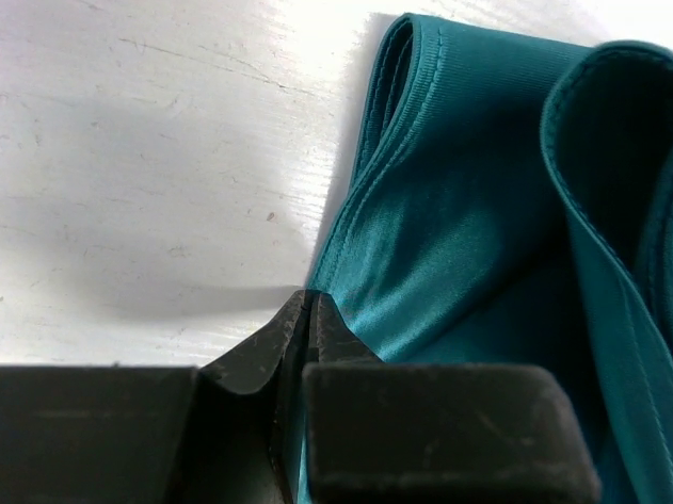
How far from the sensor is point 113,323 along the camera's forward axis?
141mm

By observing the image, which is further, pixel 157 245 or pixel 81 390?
pixel 157 245

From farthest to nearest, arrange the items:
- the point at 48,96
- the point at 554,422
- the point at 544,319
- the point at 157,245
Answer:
the point at 544,319
the point at 157,245
the point at 48,96
the point at 554,422

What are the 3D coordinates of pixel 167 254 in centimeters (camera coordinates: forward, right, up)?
(13.3, -5.4, -0.1)

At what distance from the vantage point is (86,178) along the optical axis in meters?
0.12

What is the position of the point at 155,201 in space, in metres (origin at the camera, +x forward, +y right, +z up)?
(0.124, -0.054, 0.015)

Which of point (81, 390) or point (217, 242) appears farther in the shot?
point (217, 242)

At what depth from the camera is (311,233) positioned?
14.1 centimetres

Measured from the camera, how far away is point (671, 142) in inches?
4.72

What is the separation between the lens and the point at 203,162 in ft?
0.40

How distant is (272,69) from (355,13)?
2.7 cm

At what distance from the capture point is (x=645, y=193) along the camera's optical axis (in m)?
0.13

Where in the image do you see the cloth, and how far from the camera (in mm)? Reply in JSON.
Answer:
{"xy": [475, 230], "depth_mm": 141}

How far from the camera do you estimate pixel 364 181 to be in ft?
0.41

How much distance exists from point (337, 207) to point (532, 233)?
67 millimetres

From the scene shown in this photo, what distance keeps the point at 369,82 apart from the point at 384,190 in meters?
0.03

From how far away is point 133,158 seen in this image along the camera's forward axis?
4.60 inches
